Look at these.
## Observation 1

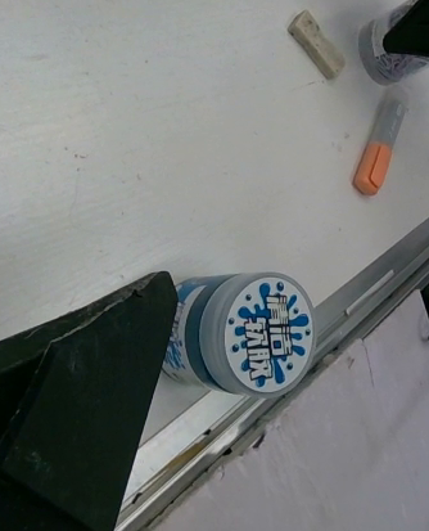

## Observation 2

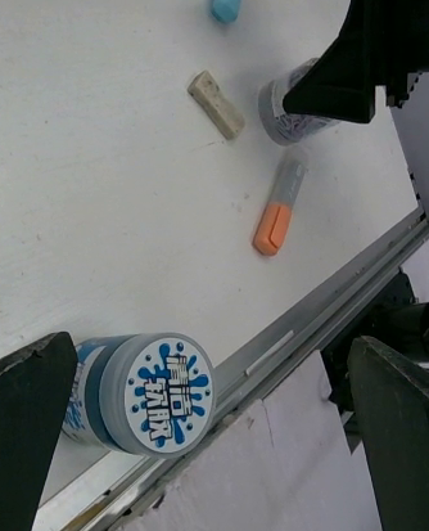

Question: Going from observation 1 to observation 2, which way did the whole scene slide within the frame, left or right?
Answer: left

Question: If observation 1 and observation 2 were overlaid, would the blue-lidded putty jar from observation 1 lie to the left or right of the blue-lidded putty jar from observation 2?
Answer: right

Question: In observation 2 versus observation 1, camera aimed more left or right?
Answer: right

